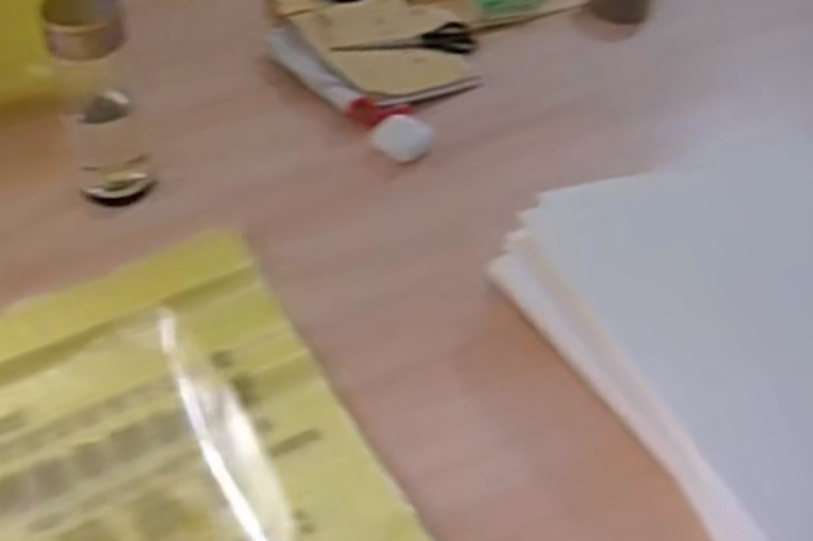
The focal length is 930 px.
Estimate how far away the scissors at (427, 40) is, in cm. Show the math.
Edges: (343, 44), (475, 51)
Physical span across the line of sight ≈ 14.1 cm
Span in pixels = √((475 - 343)² + (51 - 44)²) = 132 px
Distance = focal length · physical span / span in pixels = 930 · 14.1 / 132 = 99.3 cm
